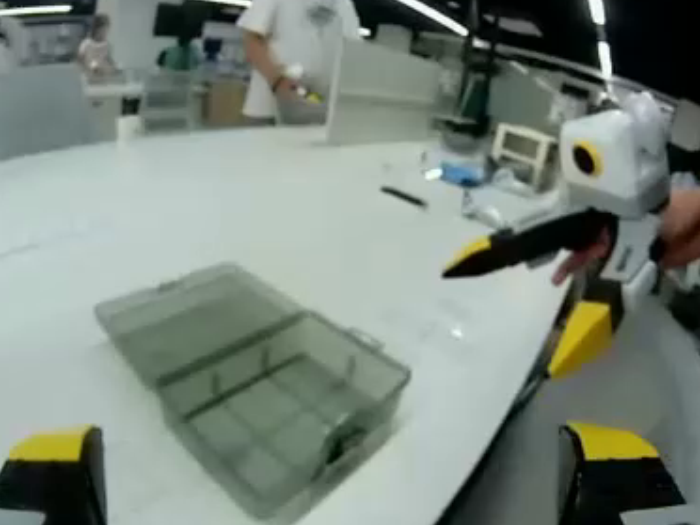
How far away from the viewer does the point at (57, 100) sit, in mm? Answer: Approx. 928 mm.
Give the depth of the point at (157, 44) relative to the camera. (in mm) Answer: Approx. 3891 mm.
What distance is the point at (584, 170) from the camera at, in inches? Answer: Approx. 9.4 in.
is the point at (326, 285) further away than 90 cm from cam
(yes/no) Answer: No.
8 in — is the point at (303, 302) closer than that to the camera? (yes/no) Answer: No.
